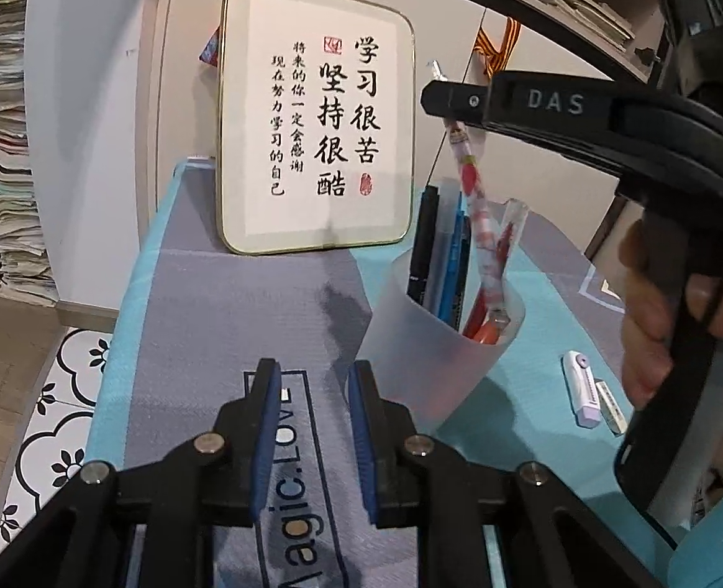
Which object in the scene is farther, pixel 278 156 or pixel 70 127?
pixel 70 127

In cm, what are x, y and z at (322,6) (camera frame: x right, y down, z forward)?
(-2.8, -25.3, 26.5)

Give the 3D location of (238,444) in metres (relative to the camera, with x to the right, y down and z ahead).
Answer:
(-0.027, 0.035, 0.079)

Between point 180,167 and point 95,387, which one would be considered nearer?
point 180,167

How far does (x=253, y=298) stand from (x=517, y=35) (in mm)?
655

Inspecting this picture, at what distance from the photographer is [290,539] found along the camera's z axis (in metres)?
0.152

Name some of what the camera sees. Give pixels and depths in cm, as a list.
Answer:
- worktop (218, 317): 24.5 cm
- frosted cup (433, 342): 16.4 cm
- framed sign (318, 119): 29.8 cm

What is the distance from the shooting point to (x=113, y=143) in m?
0.494

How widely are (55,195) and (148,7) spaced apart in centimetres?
38.9

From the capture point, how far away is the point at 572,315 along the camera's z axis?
0.386 m

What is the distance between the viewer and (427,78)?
1.901ft

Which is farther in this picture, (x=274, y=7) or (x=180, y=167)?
(x=180, y=167)

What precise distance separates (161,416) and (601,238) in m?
1.105

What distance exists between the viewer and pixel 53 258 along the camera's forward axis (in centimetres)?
61.1

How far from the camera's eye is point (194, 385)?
0.201m

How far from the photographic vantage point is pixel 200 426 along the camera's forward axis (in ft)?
0.600

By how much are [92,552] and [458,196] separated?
19.4cm

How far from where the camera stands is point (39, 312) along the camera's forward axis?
712 millimetres
